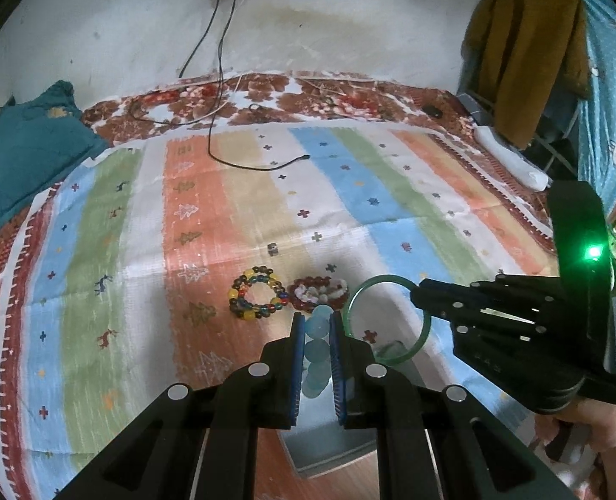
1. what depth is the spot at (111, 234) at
34.6 centimetres or so.
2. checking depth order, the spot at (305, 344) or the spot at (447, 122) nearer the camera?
The spot at (305, 344) is closer to the camera.
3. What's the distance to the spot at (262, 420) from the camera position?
Its depth is about 6.2 centimetres.
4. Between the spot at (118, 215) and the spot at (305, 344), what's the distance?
approx 43.6 centimetres
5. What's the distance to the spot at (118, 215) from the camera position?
Roughly 37.4 centimetres from the viewpoint.
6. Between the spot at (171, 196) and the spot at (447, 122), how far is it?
Straight line: 108.2 centimetres.
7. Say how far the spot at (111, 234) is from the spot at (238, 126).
Around 44.0 centimetres, point to point.
